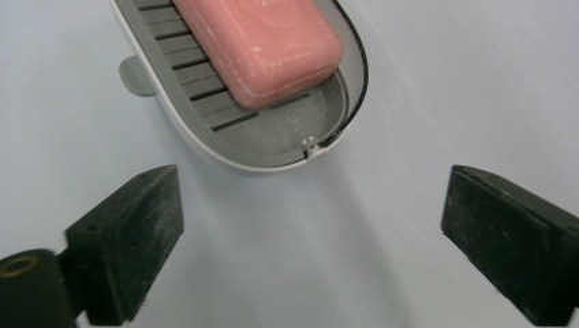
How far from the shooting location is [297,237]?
163mm

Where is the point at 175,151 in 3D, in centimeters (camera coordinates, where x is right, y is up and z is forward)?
(-6.6, 0.7, 17.3)

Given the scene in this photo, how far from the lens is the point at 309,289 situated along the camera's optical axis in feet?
0.523

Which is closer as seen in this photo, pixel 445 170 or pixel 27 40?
pixel 445 170

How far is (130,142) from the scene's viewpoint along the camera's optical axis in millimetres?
174

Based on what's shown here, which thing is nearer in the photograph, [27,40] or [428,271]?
[428,271]

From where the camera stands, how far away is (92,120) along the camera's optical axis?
17.7cm

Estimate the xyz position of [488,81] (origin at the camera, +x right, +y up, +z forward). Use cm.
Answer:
(11.6, 4.8, 17.2)

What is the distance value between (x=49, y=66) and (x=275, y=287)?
0.630 feet

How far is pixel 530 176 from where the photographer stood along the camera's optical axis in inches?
6.41

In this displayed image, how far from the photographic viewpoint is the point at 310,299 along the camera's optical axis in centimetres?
15.9

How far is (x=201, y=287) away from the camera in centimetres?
16.2

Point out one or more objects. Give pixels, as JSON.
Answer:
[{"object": "soap", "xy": [262, 44]}, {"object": "dish", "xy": [273, 155]}]

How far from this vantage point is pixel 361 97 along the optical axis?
0.553 ft

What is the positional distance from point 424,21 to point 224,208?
0.534 ft

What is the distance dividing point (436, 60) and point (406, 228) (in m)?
0.100

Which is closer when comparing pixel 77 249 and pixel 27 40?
pixel 77 249

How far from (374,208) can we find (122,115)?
157mm
